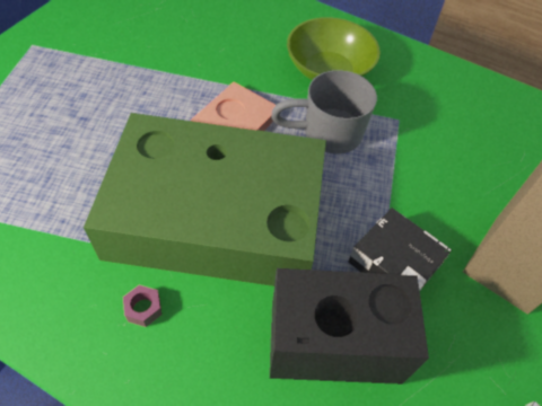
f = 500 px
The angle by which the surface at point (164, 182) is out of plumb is 90°.
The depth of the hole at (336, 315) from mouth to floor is 43 mm.
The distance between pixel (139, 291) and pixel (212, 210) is 104 mm.
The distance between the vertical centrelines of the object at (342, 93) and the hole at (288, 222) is 189 mm.
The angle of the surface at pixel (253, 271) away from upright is 0°.
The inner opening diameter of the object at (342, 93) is 76 mm.
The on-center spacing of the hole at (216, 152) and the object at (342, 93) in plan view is 167 mm.
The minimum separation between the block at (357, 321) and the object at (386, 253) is 9 mm.
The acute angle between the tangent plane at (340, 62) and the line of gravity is 89°.
